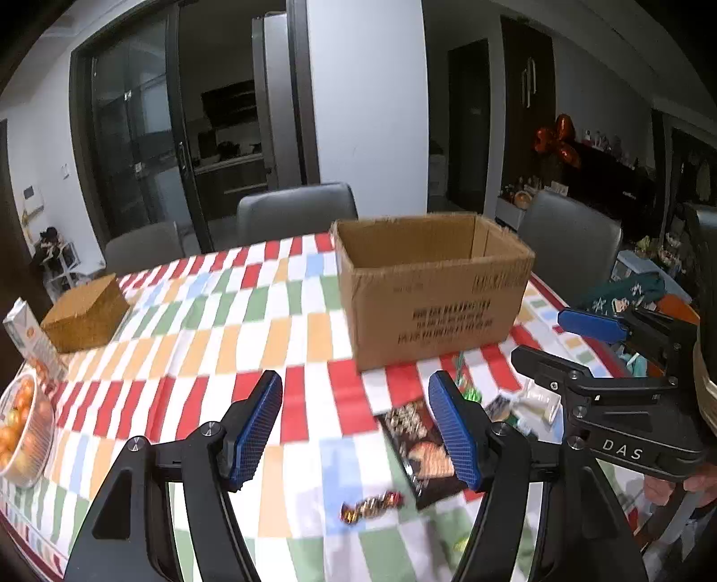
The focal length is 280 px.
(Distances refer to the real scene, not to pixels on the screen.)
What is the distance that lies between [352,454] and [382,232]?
29.4cm

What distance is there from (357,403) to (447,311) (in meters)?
0.150

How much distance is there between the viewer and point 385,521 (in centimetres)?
20.0

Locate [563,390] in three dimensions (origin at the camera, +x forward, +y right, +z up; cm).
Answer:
(10.1, 10.1, -4.2)

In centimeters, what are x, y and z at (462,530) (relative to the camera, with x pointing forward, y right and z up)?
(18.1, 10.1, -21.4)

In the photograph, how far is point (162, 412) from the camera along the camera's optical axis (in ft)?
0.972

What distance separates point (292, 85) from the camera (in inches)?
40.91

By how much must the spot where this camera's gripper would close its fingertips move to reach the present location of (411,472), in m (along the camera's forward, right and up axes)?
(0.097, 0.055, -0.127)

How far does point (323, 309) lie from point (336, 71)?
124.3 cm

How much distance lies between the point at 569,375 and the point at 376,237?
0.327m

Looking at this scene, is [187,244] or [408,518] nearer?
[408,518]

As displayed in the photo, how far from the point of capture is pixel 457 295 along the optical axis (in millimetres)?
292

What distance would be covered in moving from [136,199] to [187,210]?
0.393 metres

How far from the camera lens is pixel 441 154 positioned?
3.086 metres

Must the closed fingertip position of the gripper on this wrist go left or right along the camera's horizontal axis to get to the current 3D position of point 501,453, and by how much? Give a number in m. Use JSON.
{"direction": "right", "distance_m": 0.045}

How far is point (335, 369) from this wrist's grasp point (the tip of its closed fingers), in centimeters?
23.4

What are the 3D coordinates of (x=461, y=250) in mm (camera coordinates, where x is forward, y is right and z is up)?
(425, 174, 89)

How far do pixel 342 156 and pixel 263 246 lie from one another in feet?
2.777

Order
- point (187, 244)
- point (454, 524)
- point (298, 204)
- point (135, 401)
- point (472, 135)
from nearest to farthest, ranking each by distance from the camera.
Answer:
point (454, 524) → point (135, 401) → point (298, 204) → point (187, 244) → point (472, 135)

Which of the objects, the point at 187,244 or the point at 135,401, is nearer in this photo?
the point at 135,401

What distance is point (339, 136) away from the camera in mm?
1191

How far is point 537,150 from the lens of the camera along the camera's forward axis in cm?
185.5

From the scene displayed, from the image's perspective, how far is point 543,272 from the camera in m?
0.745

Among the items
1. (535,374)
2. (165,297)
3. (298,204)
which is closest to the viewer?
(535,374)

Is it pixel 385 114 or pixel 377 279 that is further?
pixel 385 114

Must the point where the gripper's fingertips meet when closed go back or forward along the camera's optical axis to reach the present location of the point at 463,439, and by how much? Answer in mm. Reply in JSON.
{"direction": "back", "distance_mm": 51}

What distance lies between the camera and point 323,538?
7.37 inches
